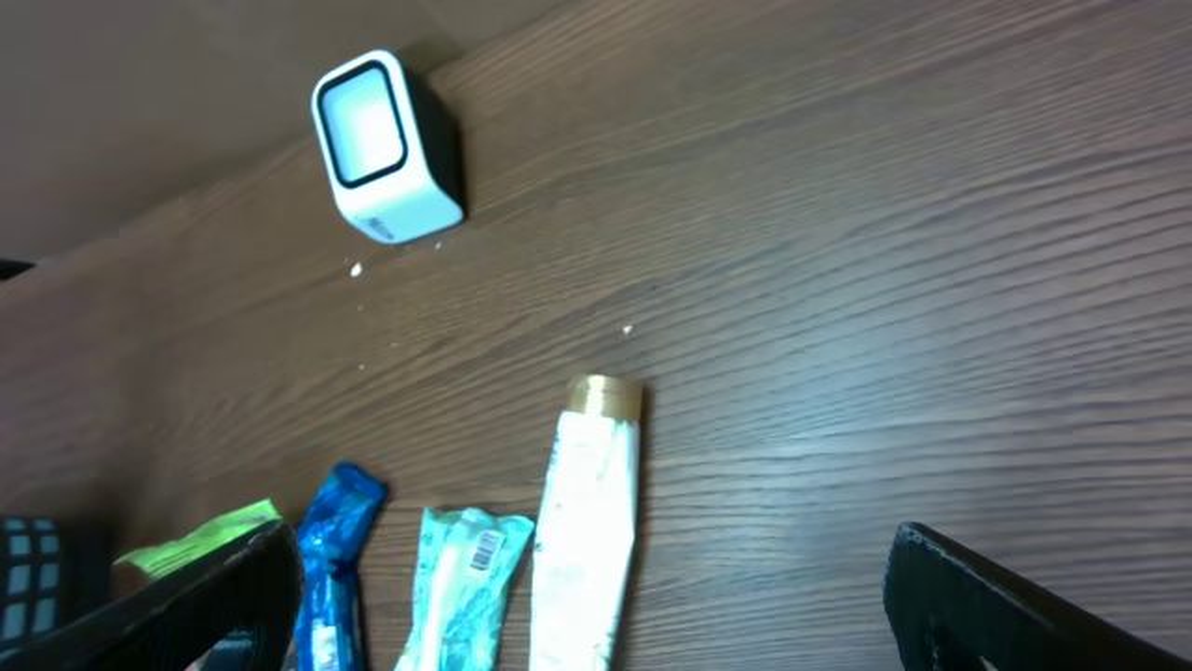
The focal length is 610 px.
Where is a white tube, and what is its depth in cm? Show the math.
Position in the image: (589, 494)
Edges: (538, 519), (634, 532)
Size in pixels = sqrt((634 - 538)^2 + (532 - 519)^2) = 97 px
Physical size ≈ 6.0 cm
Distance = focal length * physical size / size in pixels = 610 * 6.0 / 97 = 37.7 cm
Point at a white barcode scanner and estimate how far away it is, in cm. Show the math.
Position in the image: (382, 120)
Edges: (367, 54), (414, 236)
Size in pixels = sqrt((414 - 367)^2 + (236 - 54)^2) = 188 px
Physical size ≈ 14.0 cm
Distance = focal length * physical size / size in pixels = 610 * 14.0 / 188 = 45.4 cm
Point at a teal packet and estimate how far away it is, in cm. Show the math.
Position in the image: (474, 541)
Edges: (414, 585), (505, 601)
Size in pixels = sqrt((505 - 414)^2 + (601 - 585)^2) = 92 px
Physical size ≈ 6.3 cm
Distance = focal length * physical size / size in pixels = 610 * 6.3 / 92 = 41.8 cm
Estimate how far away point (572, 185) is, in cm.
46.0
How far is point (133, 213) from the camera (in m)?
0.72
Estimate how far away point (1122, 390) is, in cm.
29.7
